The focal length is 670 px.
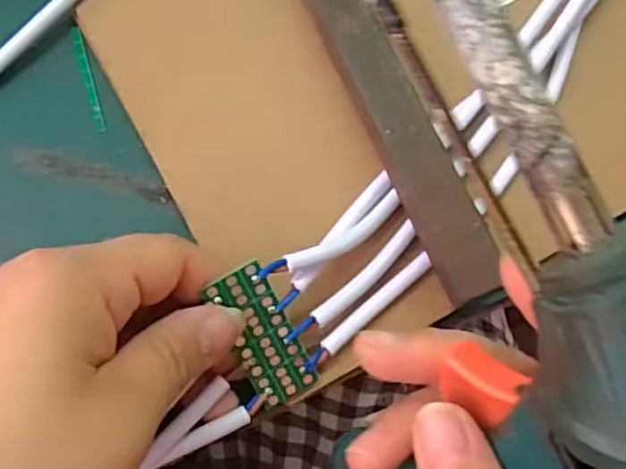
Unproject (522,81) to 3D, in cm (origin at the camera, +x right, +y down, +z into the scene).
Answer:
(4.4, -3.2, 14.2)

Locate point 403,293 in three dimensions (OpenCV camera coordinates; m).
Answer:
(0.033, 0.021, 0.245)

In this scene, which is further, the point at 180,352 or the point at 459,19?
the point at 180,352

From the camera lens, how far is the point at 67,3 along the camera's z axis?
0.911 ft

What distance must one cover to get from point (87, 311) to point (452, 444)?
101mm

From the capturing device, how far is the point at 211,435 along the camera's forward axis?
0.736ft

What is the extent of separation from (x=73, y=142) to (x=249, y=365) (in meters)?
0.117

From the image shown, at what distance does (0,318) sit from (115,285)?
30 millimetres

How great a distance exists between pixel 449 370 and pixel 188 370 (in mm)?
76

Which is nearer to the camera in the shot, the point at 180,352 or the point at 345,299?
the point at 180,352

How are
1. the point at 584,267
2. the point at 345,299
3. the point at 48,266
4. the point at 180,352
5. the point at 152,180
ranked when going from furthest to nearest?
the point at 152,180 → the point at 345,299 → the point at 180,352 → the point at 48,266 → the point at 584,267

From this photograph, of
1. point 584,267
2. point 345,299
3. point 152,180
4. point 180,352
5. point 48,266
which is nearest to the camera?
point 584,267

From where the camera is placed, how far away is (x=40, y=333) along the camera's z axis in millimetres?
162

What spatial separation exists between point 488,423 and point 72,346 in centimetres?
11.1

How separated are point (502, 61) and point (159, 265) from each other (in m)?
0.110

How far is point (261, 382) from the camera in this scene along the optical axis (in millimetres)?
229

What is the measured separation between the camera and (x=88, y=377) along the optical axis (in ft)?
0.547

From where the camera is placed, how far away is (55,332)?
0.164 metres

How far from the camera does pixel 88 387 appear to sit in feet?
0.543

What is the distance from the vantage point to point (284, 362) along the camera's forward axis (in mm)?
231

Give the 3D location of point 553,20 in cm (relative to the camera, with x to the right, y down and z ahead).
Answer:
(9.4, -8.4, 26.3)

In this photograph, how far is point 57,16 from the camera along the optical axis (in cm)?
27.8

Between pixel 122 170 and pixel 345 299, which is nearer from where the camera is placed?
pixel 345 299
